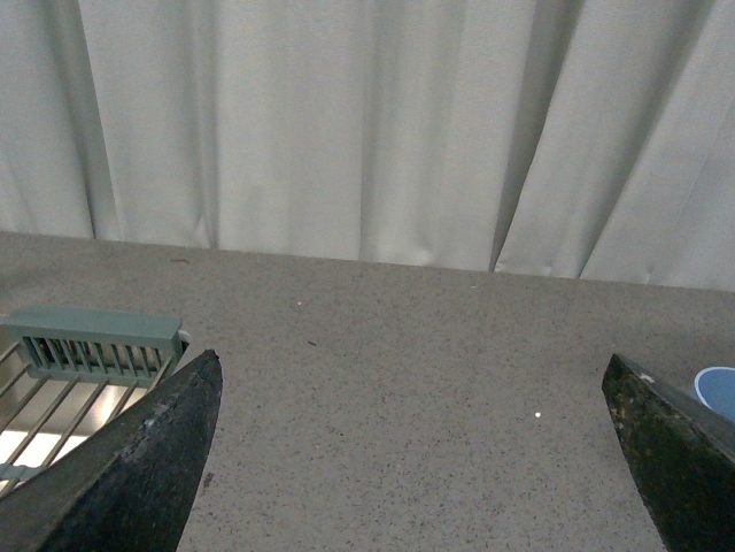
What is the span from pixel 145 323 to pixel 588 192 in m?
0.573

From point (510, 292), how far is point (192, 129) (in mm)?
475

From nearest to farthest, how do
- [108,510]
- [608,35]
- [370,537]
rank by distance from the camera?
[108,510], [370,537], [608,35]

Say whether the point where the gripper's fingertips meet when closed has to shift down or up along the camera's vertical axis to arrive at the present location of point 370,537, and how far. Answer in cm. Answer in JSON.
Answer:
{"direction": "down", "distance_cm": 17.1}

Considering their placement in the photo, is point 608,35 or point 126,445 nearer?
point 126,445

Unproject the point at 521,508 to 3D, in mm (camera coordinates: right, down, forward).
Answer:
(125, 182, 367)

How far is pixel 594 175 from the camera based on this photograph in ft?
1.940

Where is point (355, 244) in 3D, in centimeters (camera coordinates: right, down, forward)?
(-1.7, -5.5, 65.0)

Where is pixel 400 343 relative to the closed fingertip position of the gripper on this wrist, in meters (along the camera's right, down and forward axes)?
(0.027, 0.050, 0.420)

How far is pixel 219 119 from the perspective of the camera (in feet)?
1.868

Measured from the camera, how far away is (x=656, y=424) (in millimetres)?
83

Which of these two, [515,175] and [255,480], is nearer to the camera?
[255,480]

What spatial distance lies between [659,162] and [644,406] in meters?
0.580

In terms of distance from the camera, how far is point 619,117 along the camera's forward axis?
0.546 metres

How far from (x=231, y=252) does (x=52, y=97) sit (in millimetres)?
291

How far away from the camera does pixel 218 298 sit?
1.883 feet

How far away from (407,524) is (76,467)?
0.334 m

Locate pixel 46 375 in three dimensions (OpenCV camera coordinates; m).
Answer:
(-0.358, 0.103, 0.507)

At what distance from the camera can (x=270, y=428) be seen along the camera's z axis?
0.415 m

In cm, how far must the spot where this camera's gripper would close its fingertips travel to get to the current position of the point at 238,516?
31.1

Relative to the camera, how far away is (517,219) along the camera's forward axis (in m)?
0.605

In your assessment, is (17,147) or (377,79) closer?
(377,79)

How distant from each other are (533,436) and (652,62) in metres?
0.435

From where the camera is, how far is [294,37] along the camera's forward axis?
508mm

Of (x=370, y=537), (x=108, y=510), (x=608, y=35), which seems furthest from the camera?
(x=608, y=35)

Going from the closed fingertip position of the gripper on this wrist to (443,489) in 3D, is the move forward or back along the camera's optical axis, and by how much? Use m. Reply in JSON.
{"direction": "forward", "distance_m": 0.274}

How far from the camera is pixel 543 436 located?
42.7cm
